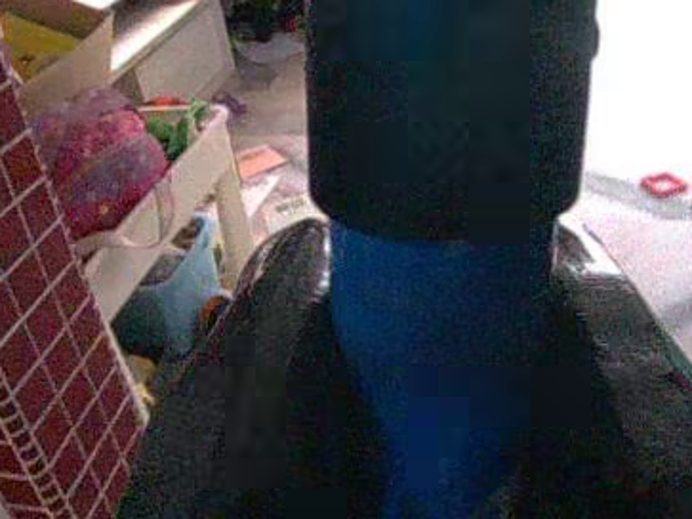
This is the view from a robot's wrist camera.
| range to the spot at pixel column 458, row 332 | 6 centimetres |
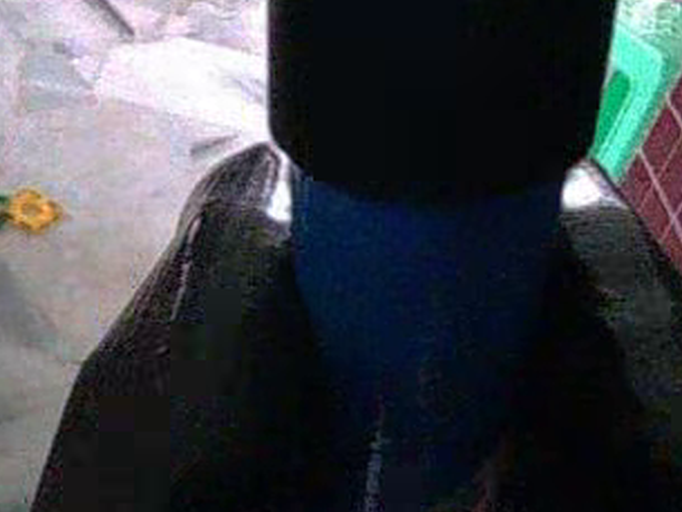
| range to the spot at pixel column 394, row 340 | 7 centimetres |
